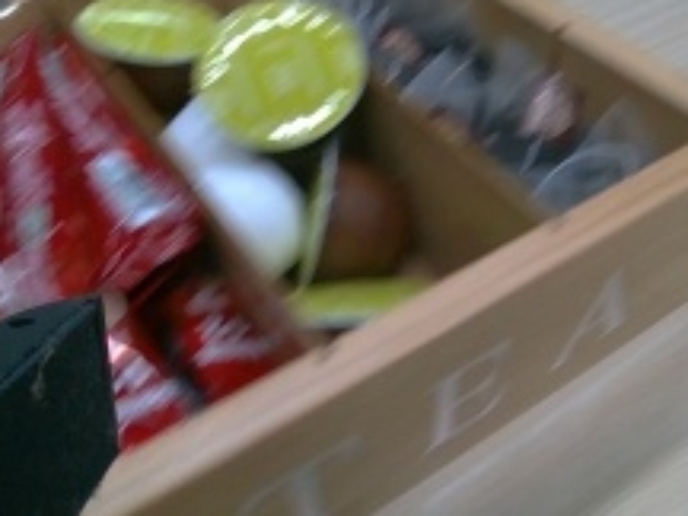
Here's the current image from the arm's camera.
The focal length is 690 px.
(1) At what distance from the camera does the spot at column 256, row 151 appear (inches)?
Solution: 9.2
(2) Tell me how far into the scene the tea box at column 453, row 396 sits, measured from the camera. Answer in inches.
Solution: 7.1
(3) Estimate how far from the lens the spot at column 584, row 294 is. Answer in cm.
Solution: 18.8
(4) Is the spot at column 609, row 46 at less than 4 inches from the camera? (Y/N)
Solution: N
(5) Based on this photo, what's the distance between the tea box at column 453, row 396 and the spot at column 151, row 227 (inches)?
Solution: 3.7
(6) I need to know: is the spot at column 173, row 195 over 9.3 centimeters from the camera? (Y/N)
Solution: Y
